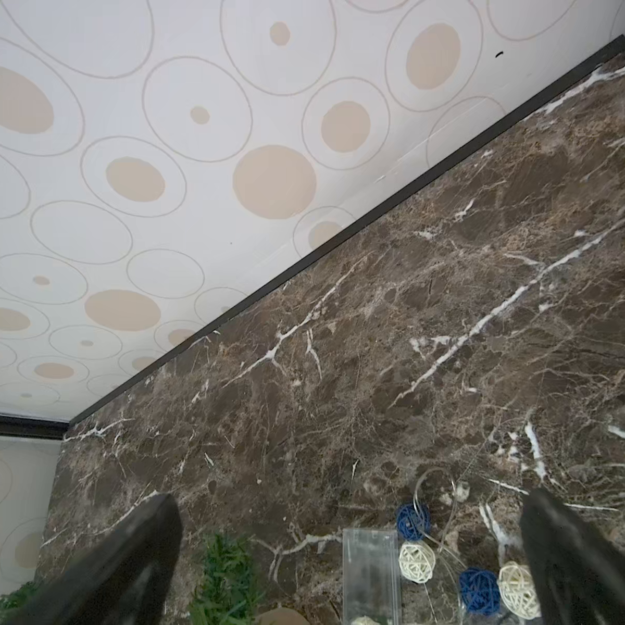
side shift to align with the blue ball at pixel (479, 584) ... Right by 9.5cm
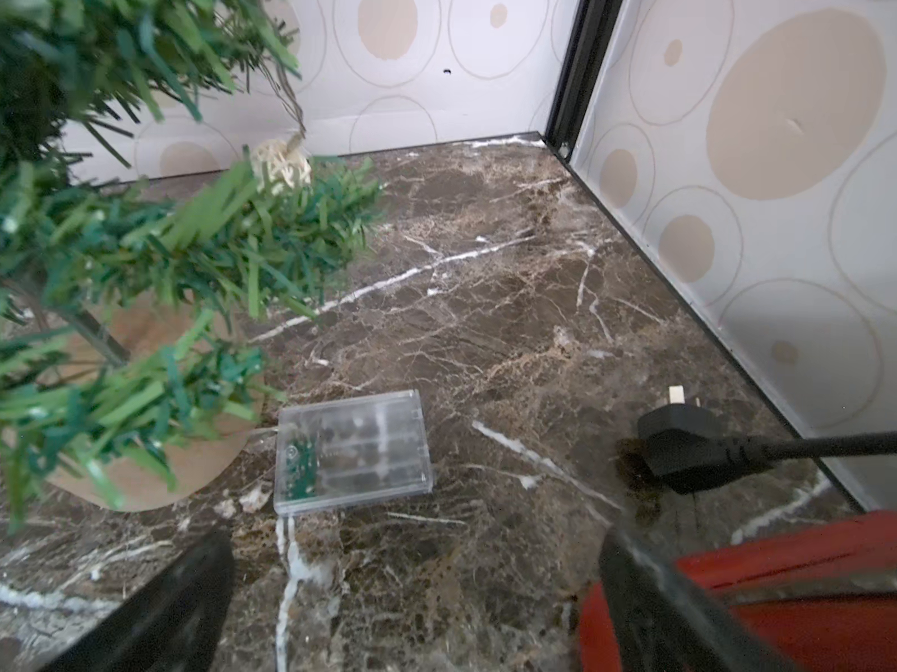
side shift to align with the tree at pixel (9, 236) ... Left by 9.8cm
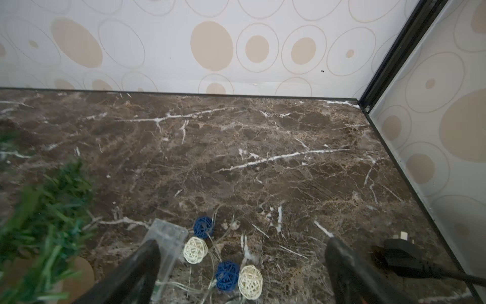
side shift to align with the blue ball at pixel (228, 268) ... Left by 1.7cm
